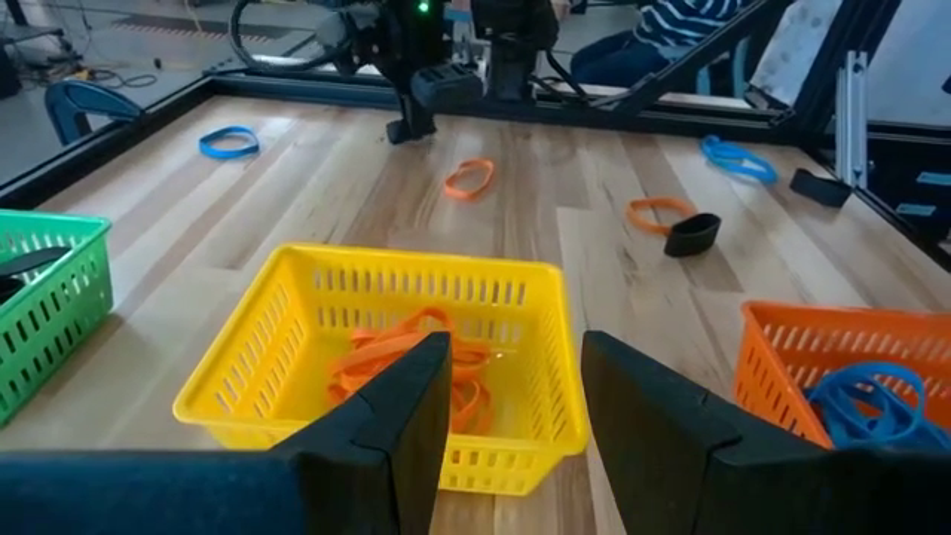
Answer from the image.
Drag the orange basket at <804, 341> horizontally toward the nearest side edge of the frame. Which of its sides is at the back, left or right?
Left
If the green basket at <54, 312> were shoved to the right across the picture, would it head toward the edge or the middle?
The middle
